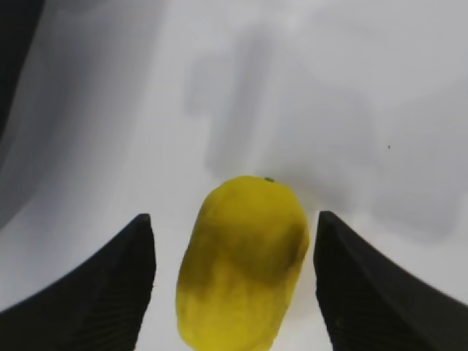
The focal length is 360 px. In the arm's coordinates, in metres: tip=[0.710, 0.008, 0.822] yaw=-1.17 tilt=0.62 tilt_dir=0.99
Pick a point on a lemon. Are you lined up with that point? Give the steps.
Lemon: at (244, 256)
Going straight down, the gripper lands at: (232, 237)
Offset right in the image: about 0.005 m
Offset up in the image: about -0.005 m
Image right, in the arm's axes = (cos(yaw), sin(yaw)) = (cos(-1.17), sin(-1.17)) = (0.390, -0.921)
Image up, in the arm's axes = (-sin(yaw), cos(yaw)) = (0.921, 0.390)
Move = offset right * image right + offset up * image up = 0.005 * (0.390, -0.921) + (-0.005) * (0.921, 0.390) = (-0.003, -0.007) m
New position = tip + move = (0.710, 0.008) + (-0.003, -0.007) = (0.707, 0.001) m
Length of the move = sqrt((-0.003)^2 + (-0.007)^2) = 0.008 m
Lined up (within 0.02 m)? 0.008 < 0.02, so yes
